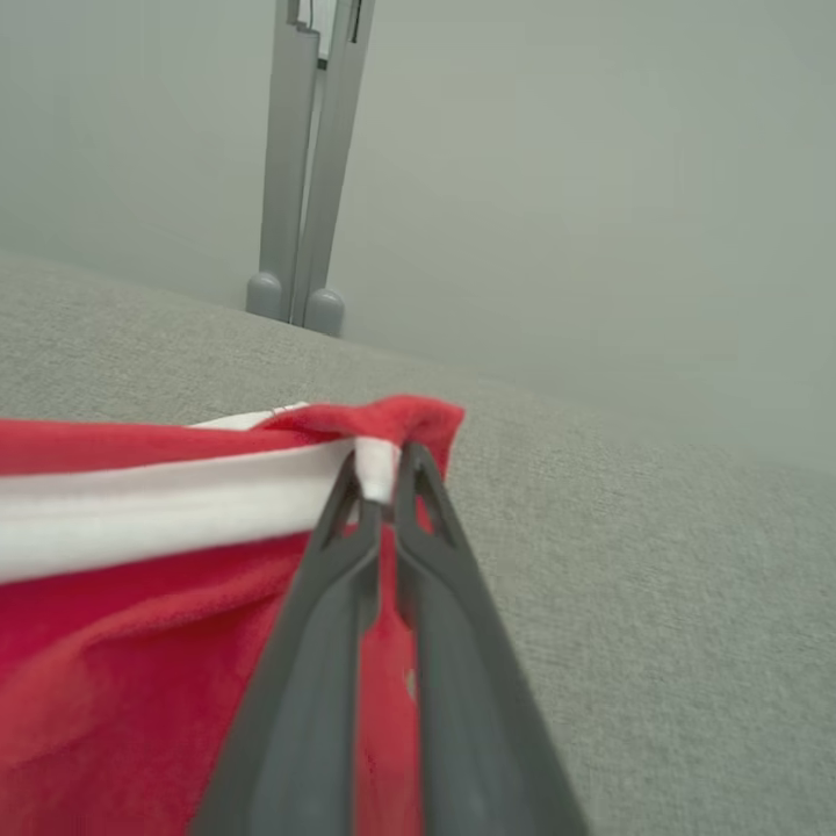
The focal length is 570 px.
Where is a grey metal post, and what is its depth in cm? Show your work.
Location: (294, 163)
Endpoints: (266, 159), (346, 167)
Size in the image = √((346 − 266)² + (167 − 159)²) = 80 px
True size ≈ 7.6 cm
Depth = focal length × true size ÷ size in the image = 570 × 7.6 ÷ 80 = 54.1 cm
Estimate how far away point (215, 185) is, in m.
0.562
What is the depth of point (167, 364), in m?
0.269
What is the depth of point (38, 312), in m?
0.280
